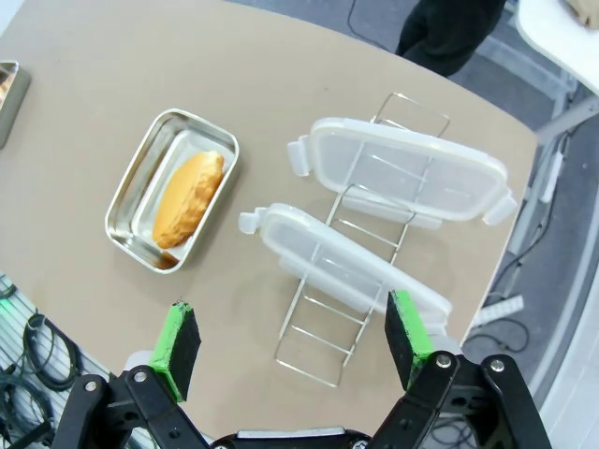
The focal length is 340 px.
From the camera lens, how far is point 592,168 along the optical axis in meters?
1.132

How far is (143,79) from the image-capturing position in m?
0.505

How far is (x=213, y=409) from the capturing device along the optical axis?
0.402 m

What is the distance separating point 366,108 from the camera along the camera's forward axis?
17.38 inches

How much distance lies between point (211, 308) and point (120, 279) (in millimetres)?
155

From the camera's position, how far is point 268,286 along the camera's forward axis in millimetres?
420

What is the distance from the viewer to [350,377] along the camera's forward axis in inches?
15.36

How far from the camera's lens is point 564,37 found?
0.412m

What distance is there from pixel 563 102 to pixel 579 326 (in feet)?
3.310

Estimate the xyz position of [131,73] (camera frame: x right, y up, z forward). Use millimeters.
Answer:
(-309, 280, 512)

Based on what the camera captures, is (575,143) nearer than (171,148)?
No

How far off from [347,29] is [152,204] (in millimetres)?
1448

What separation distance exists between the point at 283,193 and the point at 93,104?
0.413 metres

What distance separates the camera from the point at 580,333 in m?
1.008

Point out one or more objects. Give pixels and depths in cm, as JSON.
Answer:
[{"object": "bun", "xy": [189, 198], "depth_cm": 40.0}]

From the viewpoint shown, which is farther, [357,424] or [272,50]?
[272,50]

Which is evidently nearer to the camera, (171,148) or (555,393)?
(171,148)

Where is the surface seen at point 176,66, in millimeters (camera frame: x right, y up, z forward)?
(-213, 272, 499)
